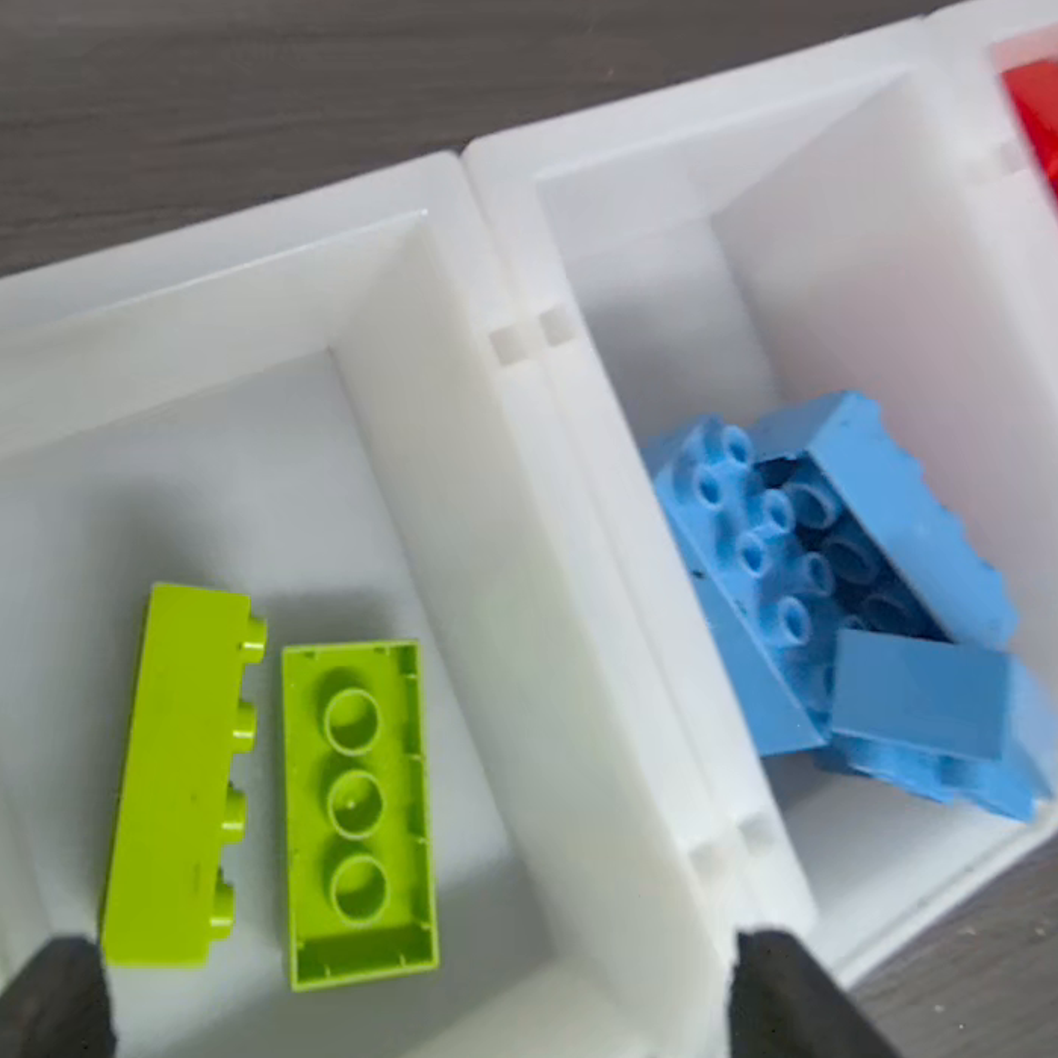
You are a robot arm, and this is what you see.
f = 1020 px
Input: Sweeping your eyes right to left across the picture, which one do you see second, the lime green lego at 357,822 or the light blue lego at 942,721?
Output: The lime green lego
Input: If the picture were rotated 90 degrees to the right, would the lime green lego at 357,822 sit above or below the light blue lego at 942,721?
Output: Above
